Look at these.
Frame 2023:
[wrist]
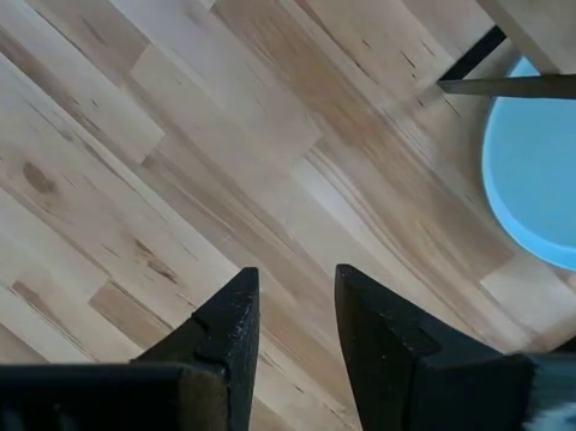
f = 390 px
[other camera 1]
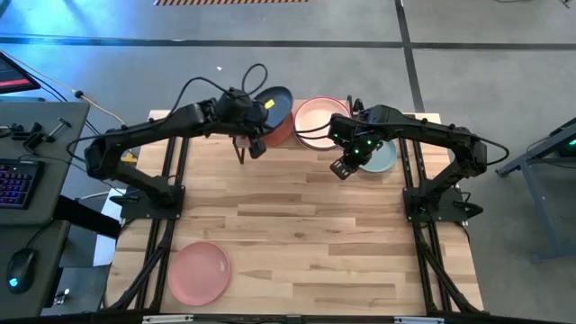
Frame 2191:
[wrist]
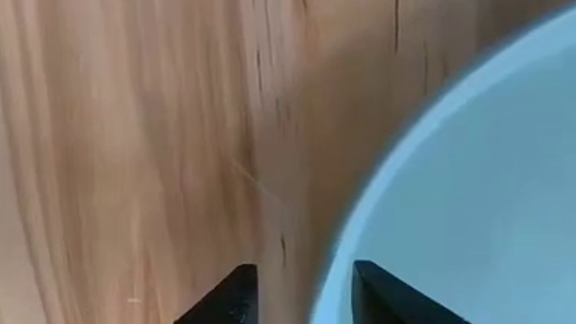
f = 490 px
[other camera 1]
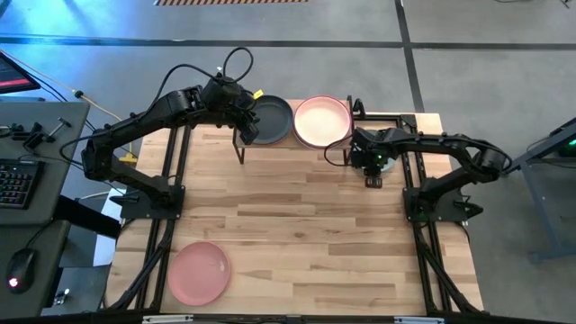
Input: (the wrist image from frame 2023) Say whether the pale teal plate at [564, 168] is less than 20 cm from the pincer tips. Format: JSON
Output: {"value": false}
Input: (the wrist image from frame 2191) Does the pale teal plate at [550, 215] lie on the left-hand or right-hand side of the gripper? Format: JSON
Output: {"value": "right"}
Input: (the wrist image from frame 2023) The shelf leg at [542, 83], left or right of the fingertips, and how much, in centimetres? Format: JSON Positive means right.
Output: {"right_cm": 8.9}
